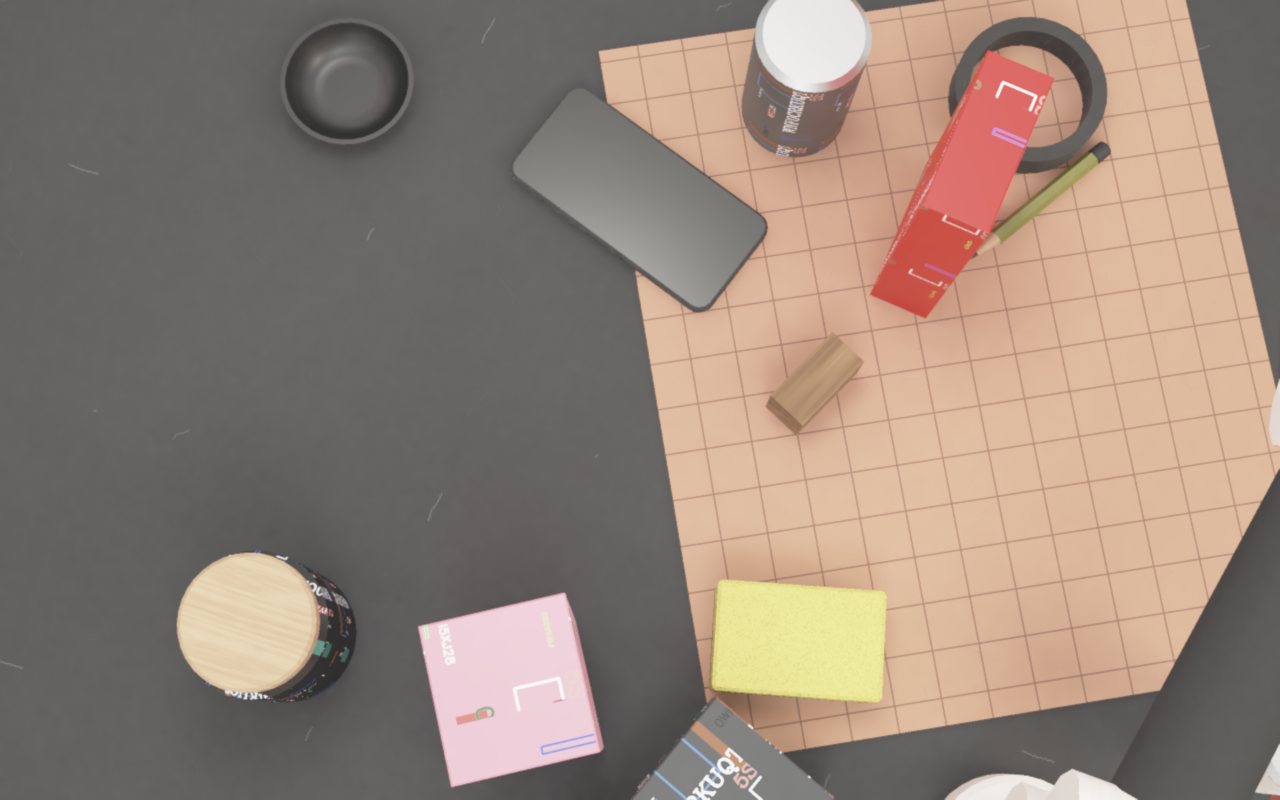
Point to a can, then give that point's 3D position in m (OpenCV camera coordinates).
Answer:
(804, 73), at (0.092, -0.183, 0.979)

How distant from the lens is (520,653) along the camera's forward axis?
0.823 metres

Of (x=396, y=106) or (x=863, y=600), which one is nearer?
(x=863, y=600)

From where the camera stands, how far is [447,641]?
82.4 cm

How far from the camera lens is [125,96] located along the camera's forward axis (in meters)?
1.102

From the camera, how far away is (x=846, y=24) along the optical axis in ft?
3.231

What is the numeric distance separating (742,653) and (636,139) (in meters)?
0.326

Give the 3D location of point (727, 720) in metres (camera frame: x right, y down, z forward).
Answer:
(0.049, 0.179, 0.977)

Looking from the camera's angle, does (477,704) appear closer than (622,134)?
Yes

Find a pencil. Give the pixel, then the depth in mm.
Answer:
[1045, 197], 1084 mm

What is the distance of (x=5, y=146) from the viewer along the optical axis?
109.5 cm

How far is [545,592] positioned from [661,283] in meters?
0.201

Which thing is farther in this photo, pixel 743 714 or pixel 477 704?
pixel 743 714

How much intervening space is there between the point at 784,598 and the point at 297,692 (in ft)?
0.917

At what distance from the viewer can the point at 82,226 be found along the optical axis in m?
1.086

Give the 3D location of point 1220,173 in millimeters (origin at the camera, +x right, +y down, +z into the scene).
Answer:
(365, -142, 1099)

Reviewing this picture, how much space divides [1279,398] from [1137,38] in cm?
33.1

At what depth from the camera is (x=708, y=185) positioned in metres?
1.085

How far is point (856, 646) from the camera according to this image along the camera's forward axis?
1002 millimetres
